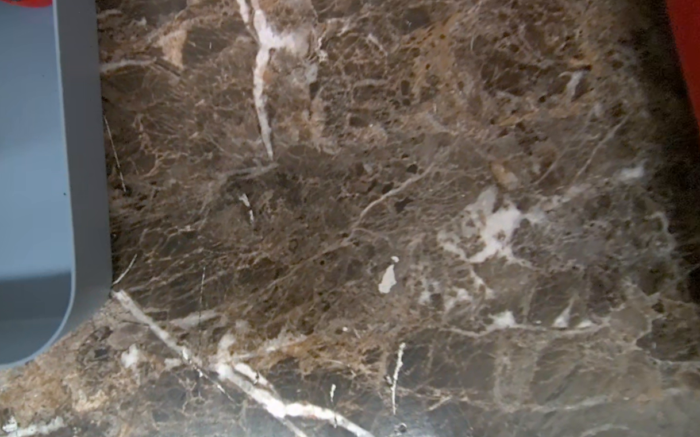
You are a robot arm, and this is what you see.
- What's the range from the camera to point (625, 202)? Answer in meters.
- 0.181 meters.
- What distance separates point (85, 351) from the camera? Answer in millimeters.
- 143 millimeters.
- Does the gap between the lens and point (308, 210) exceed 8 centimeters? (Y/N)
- Y.
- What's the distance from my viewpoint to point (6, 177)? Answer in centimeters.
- 14.3 centimeters.
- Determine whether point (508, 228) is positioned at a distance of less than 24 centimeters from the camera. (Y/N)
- Y.
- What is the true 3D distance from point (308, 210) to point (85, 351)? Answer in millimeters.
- 112 millimeters.
